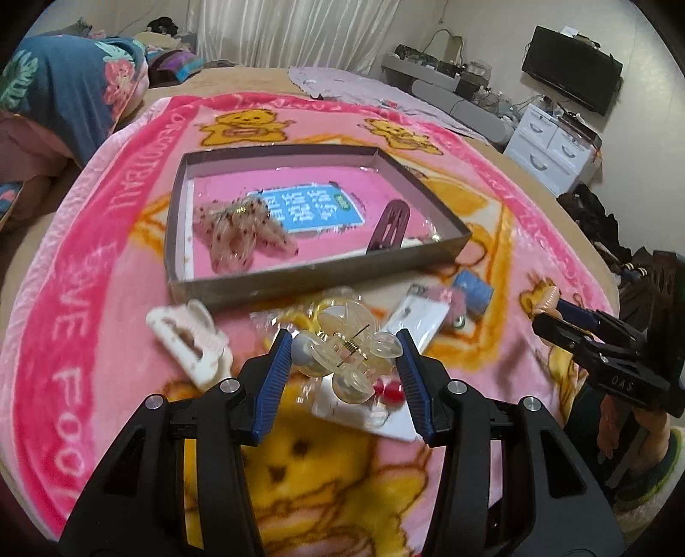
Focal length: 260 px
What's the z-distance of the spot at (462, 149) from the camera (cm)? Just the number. 66.1
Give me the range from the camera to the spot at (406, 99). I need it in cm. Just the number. 105.8
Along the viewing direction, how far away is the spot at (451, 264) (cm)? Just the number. 29.4
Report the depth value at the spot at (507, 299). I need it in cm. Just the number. 27.2
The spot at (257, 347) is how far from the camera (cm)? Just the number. 17.7
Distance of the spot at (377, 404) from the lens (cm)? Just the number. 15.3
